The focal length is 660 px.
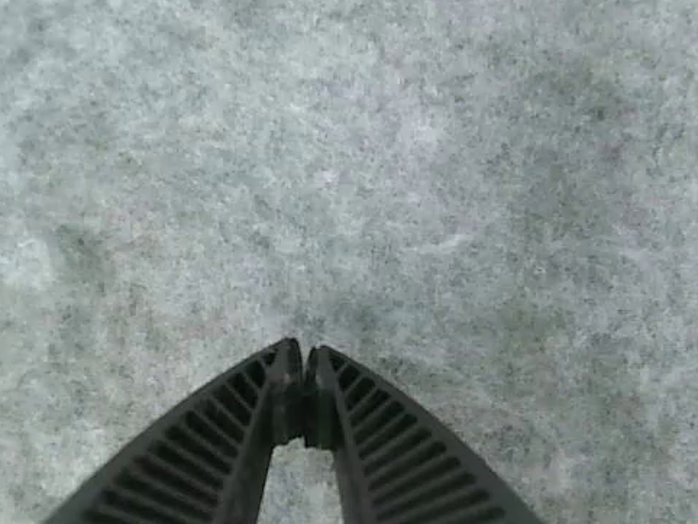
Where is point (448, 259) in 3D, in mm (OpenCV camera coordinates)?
(24, -1, 159)

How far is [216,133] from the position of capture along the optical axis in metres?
0.15

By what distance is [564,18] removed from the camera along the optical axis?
170mm

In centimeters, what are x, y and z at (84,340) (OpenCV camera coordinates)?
(-5.8, 1.7, 14.5)

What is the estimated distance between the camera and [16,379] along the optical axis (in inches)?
5.59

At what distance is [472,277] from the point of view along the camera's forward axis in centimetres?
16.0

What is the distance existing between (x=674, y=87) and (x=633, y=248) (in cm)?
4.4

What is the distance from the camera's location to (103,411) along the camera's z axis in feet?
0.47

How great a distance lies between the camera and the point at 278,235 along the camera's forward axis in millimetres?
153

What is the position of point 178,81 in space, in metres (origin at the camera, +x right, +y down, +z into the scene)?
(-0.040, -0.042, 0.152)

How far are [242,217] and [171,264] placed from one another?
0.02 meters

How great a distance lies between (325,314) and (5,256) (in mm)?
72

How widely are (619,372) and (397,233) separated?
6.5 cm

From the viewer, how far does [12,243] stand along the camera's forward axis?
144 millimetres

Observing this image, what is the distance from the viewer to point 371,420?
0.11m

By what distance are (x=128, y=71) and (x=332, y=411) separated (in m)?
0.09

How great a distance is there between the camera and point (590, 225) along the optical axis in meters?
0.17
